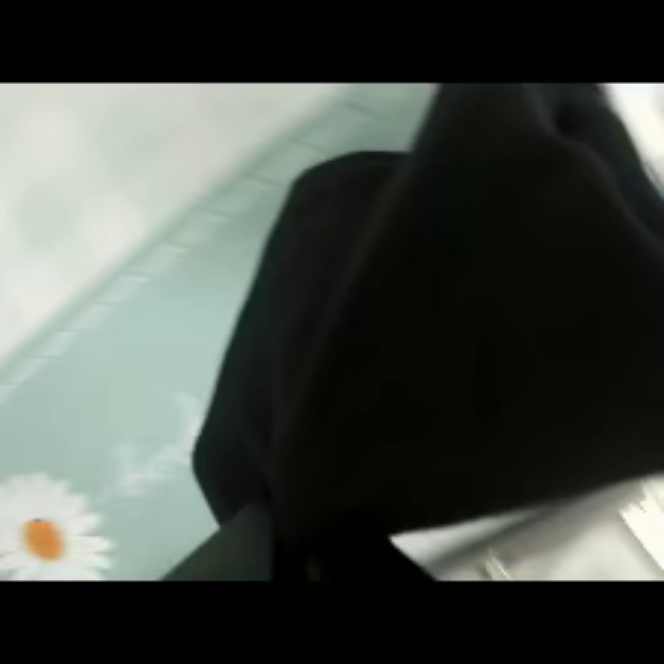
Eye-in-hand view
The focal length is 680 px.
Is pixel <99, 389> or is pixel <372, 146> the farther one from the camera? Answer in a sentence.
Answer:
Pixel <99, 389> is deeper.
Determine the distance from pixel <57, 167> to pixel <40, 114>. Tell me briefly.
Answer:
About 1.5in apart.
Depth reading at pixel <78, 478>? Tell me briefly.
Answer:
Depth: 22.2in.
Please verify whether the lens is less than 46in from pixel <40, 114>.
Answer:
yep
What is the distance between the camera and pixel <120, 194>? Tell me briefly.
Answer:
Looks like 19.5in.
Judge whether pixel <57, 167> lies more than 40in away from the camera.
Answer:
nope
How far apart, point to point, are pixel <120, 194> and pixel <372, 146>? Tell me briefly.
Answer:
Looks like 7.3in.
